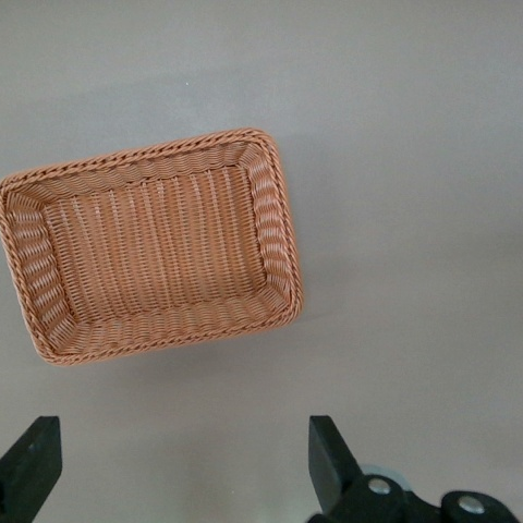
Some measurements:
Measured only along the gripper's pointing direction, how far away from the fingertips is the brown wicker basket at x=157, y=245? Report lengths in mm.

around 402 mm

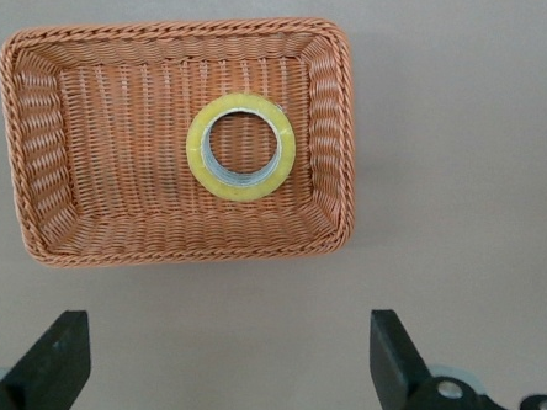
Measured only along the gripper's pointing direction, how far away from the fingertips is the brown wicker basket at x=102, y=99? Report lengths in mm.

around 362 mm

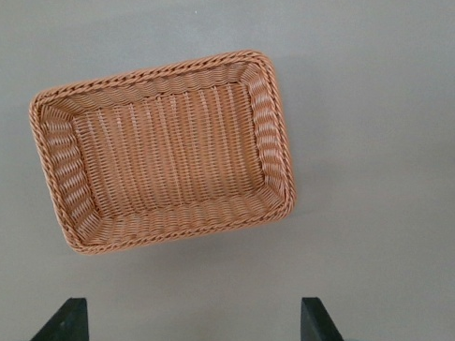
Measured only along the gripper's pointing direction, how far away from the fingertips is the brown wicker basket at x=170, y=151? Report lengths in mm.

around 402 mm

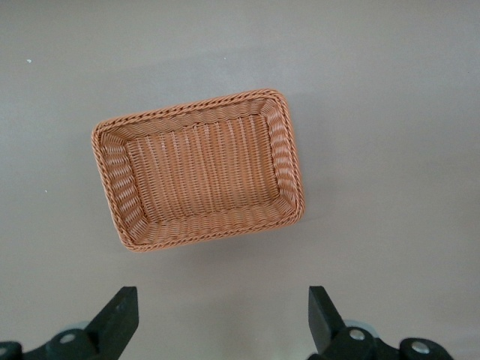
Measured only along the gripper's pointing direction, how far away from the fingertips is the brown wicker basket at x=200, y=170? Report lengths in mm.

around 403 mm

